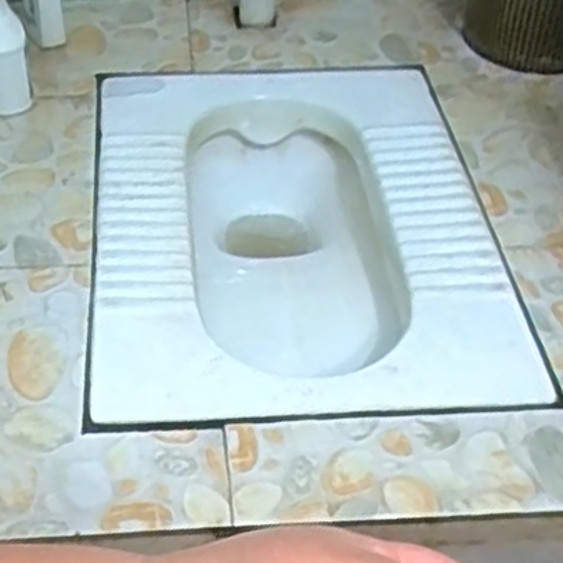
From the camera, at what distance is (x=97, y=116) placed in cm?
104.3

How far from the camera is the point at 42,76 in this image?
42.32 inches

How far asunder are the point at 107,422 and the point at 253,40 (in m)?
0.646

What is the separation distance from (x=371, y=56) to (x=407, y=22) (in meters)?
0.101

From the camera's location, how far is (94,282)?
2.799ft

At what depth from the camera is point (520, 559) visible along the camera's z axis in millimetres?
763

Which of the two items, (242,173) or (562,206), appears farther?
(242,173)

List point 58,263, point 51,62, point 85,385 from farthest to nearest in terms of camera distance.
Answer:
point 51,62, point 58,263, point 85,385

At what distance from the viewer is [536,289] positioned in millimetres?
895

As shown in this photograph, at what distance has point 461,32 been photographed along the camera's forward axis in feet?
3.987

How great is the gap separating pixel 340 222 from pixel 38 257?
41.9cm

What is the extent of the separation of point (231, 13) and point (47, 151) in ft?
1.267

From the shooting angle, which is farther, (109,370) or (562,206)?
(562,206)

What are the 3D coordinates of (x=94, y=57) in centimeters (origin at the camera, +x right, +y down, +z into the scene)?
(-24.3, -29.2, 112.4)

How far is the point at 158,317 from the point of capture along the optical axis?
2.739 ft

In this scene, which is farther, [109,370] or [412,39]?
[412,39]

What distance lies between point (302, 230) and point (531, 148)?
30.3 cm

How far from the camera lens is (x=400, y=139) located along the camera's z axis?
1057 millimetres

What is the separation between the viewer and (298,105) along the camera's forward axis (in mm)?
1108

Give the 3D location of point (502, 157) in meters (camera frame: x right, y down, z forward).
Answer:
(0.251, -0.142, 1.035)

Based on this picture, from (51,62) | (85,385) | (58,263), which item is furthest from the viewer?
(51,62)

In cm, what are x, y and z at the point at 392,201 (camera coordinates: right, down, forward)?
(11.9, -8.8, 97.7)

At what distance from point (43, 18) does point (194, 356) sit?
22.88 inches
